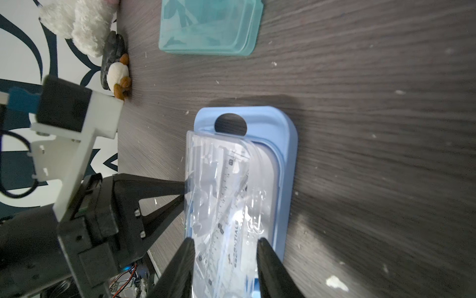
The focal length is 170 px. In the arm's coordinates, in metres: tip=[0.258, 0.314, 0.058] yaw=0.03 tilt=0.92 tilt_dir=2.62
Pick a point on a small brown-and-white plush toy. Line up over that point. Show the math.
Small brown-and-white plush toy: at (119, 81)
Where the gripper would land: (256, 232)
Offset right in the picture ≈ -0.378 m
Offset up in the picture ≈ 0.183 m
Picture right, in the arm's axes = (cos(yaw), sin(yaw)) = (cos(0.03), sin(0.03)) = (1.000, 0.030)
Picture up, in the arm's axes = (-sin(yaw), cos(yaw)) = (-0.030, 1.000)
Move = offset right × picture right + offset up × picture up = -0.378 × (1.000, 0.030) + 0.183 × (-0.030, 1.000) = (-0.383, 0.172) m
Target = tip + move = (0.258, 0.314) + (-0.383, 0.172) = (-0.125, 0.486) m
Distance to move = √((-0.383)² + 0.172²) = 0.420 m
Lined up before the move (within 0.02 m)? 0.420 ≥ 0.02, so no
